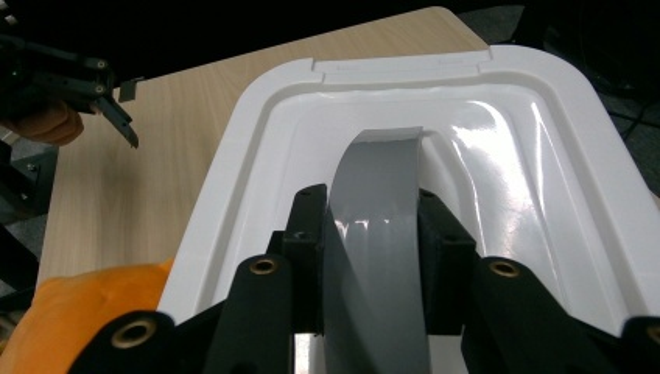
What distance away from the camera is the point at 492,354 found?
56 millimetres

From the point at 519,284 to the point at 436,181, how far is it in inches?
3.59

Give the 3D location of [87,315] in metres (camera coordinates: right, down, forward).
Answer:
(-0.148, 0.078, 0.206)

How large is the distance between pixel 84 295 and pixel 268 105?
175 millimetres

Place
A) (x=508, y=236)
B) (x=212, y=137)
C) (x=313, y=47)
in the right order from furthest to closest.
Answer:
(x=313, y=47) > (x=212, y=137) > (x=508, y=236)

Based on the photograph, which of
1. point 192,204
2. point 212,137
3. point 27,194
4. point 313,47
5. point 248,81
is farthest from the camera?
point 27,194

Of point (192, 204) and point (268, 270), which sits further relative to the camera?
point (192, 204)

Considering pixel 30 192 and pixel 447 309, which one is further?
pixel 30 192

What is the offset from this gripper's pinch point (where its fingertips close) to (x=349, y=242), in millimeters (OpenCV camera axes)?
(-4, 5, -30)

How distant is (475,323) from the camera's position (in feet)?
0.215

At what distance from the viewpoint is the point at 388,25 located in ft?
1.766

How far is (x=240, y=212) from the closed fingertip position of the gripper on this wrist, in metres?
0.057

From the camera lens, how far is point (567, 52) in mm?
1435

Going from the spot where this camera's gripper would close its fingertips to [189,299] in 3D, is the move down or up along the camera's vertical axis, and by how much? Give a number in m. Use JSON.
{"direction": "down", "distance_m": 0.025}

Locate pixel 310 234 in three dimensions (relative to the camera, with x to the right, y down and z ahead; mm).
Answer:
(-4, 10, 76)

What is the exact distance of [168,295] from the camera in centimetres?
10.3

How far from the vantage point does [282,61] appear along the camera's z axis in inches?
19.73

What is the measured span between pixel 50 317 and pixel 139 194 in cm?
19.1

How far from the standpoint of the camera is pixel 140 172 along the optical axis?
0.397 metres

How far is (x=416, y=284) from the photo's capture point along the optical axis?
0.245ft

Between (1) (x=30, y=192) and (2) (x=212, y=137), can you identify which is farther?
(1) (x=30, y=192)

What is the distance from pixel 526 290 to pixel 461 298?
0.047ft

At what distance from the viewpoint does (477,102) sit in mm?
171

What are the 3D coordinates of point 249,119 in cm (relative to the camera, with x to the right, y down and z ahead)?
(-4.0, -3.5, 17.0)

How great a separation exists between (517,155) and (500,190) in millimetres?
23

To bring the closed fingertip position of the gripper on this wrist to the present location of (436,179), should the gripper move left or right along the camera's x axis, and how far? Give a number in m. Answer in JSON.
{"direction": "right", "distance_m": 0.040}

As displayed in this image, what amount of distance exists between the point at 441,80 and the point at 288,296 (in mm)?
149
